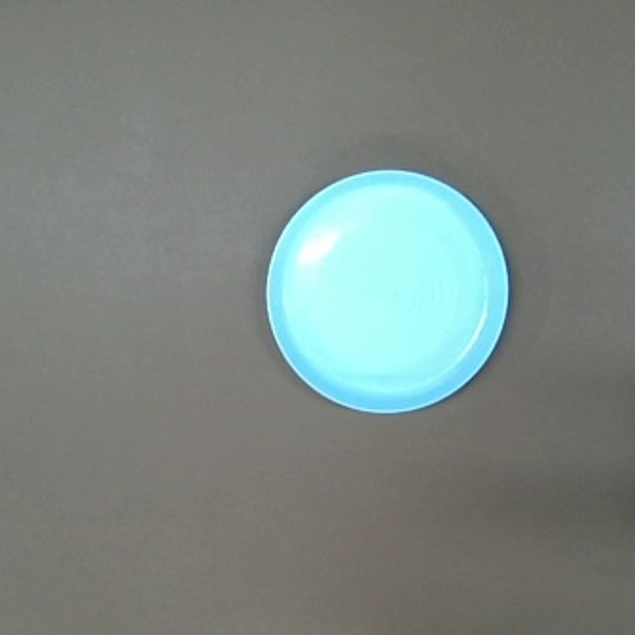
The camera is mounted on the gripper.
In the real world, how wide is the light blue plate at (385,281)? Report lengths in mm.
184
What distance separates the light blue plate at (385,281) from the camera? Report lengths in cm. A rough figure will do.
58
